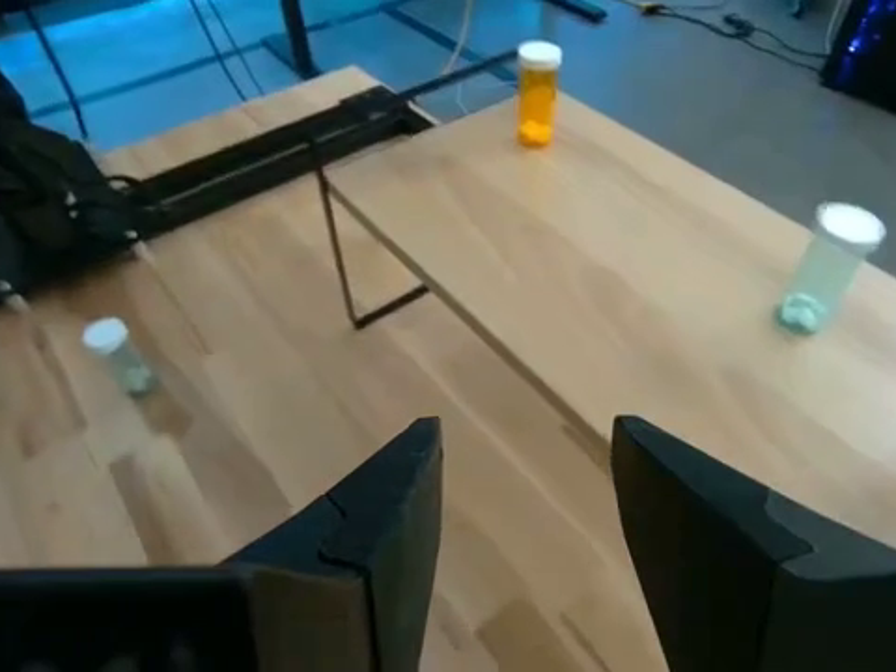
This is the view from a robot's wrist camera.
<question>To get rid of the bottle at pixel (x=848, y=230) with a single half-width crop, which side should I cut away, right or left?</question>
<answer>right</answer>
<question>A lid slides in horizontally and hides the white cap at pixel (x=540, y=56) only after hiding the bottle at pixel (x=848, y=230). From which side of the image does it enter: left or right?</question>
<answer>right</answer>
